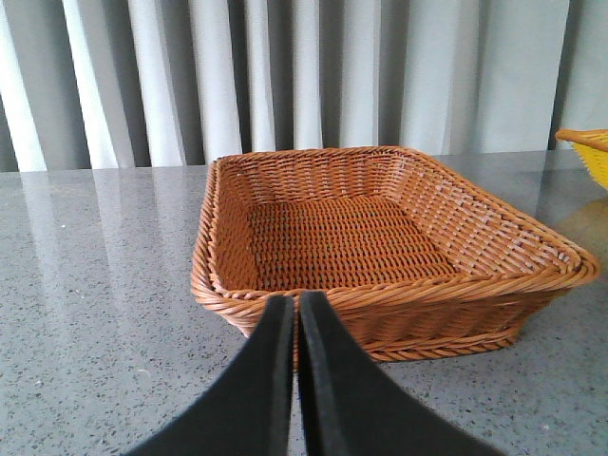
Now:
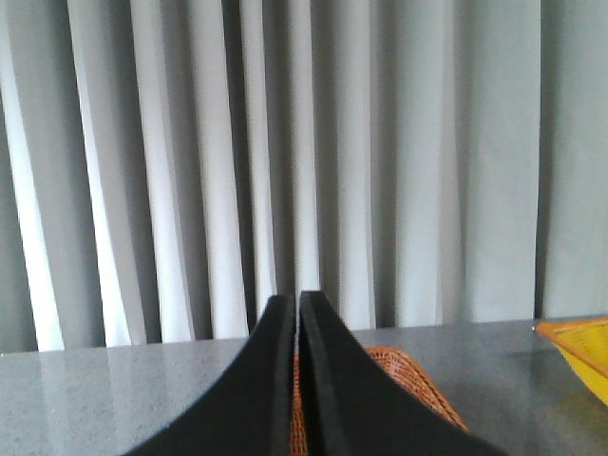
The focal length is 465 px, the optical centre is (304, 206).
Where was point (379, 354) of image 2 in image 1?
[383, 151]
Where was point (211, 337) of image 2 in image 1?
[203, 166]
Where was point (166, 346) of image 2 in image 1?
[156, 168]
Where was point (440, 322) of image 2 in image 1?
[447, 151]
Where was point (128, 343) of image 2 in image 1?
[115, 166]
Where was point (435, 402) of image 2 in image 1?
[446, 177]
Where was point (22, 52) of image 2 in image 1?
out of view
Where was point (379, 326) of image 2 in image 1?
hidden
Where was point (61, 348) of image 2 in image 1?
[43, 169]
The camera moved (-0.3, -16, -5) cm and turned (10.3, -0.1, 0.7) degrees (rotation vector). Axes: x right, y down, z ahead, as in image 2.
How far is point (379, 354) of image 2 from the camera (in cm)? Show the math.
Match in image 1: (383, 151)
Lens distortion: small
Without the rotation = (383, 151) rotated by (-10.3, 0.1, -0.7) degrees = (383, 234)
Parallax in y = 234 - 354 = -120 px
Pixels from centre = 234 - 206 = 28 px
Depth = (focal length * move down - pixels from centre * move ahead) / parallax = (465 * (-16) - 28 * (-5)) / (-120) = (-7440 - (-140)) / (-120) = -7300 / (-120) = 60.8 cm
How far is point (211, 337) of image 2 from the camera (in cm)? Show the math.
Match in image 1: (203, 166)
Lens distortion: small
Without the rotation = (203, 166) rotated by (-10.3, 0.1, -0.7) degrees = (204, 251)
Parallax in y = 251 - 337 = -86 px
Pixels from centre = 251 - 206 = 45 px
Depth = (focal length * move down - pixels from centre * move ahead) / parallax = (465 * (-16) - 45 * (-5)) / (-86) = (-7440 - (-225)) / (-86) = -7215 / (-86) = 83.9 cm
